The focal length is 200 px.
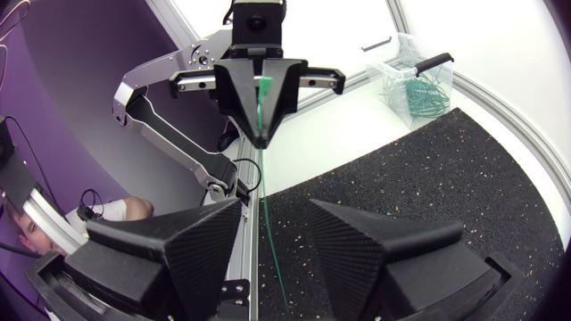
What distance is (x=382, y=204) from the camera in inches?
13.06

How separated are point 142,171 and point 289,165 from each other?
1143 mm

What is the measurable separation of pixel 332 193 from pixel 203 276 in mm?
378

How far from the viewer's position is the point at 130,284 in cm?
3.4

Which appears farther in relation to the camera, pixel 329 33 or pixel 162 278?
pixel 329 33

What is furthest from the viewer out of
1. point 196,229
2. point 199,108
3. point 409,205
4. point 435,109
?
point 199,108

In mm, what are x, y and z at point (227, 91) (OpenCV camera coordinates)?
(-41, -49, 160)

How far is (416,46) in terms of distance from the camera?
1.391 feet

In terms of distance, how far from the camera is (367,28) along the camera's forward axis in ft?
1.974

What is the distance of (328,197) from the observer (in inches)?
16.23

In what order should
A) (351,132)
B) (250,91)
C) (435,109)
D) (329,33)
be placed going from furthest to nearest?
(329,33) → (351,132) → (435,109) → (250,91)

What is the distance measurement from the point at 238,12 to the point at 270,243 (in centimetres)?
40.4

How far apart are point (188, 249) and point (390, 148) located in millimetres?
458

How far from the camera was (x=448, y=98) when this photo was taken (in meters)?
0.358

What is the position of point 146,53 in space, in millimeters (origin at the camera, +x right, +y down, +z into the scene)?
(-1122, -832, 1338)

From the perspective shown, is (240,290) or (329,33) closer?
(240,290)

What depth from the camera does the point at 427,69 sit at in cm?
29.1

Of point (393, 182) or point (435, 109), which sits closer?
point (393, 182)

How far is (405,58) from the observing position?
0.552m

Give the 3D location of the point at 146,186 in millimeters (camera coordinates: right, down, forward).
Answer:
(-903, 253, 1182)

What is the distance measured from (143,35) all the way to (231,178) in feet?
5.674

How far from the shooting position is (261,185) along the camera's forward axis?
56.4cm

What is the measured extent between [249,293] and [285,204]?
22.0 centimetres
